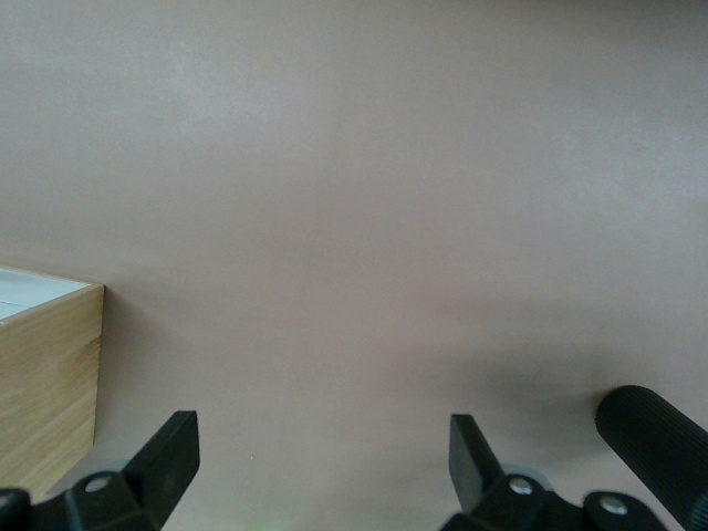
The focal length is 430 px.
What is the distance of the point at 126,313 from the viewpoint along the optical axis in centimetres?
58.4

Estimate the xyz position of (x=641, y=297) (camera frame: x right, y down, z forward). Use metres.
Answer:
(0.364, 0.038, 0.544)

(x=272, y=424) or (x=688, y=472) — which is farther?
(x=272, y=424)

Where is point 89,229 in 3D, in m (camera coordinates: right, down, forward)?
(-0.354, -0.050, 0.561)

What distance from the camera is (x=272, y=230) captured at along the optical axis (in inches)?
21.60

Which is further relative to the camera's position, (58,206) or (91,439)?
(91,439)

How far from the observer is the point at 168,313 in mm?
580

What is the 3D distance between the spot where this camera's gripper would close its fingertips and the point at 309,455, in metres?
0.501

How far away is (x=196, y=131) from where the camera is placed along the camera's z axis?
52.7 cm

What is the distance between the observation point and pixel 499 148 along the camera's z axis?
0.514 metres

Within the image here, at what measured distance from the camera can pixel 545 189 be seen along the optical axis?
0.522 metres

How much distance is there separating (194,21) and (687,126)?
59.5 cm

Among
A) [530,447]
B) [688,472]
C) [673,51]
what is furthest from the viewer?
[530,447]

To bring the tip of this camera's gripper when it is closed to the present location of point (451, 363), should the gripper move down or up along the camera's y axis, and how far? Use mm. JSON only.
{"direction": "down", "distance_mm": 69}

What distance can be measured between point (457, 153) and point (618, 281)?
0.265m

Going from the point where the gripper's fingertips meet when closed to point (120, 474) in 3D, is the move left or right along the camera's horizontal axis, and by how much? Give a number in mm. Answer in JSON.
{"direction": "left", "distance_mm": 54}

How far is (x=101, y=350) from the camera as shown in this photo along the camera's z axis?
0.596 meters

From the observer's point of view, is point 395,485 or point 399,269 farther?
point 395,485

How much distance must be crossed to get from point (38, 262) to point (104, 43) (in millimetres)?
300

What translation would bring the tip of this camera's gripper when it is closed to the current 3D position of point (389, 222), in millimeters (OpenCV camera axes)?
(52, -115, 375)

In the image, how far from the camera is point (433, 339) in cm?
56.8

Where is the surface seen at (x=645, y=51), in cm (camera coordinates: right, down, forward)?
(33.0, -24.7, 48.5)

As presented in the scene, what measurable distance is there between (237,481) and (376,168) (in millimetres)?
494

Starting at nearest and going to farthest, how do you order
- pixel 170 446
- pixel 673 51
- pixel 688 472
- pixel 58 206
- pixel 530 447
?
pixel 170 446 → pixel 688 472 → pixel 673 51 → pixel 58 206 → pixel 530 447

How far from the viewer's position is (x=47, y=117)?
1.750 feet

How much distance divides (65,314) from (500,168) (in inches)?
21.68

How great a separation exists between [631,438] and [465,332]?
0.229m
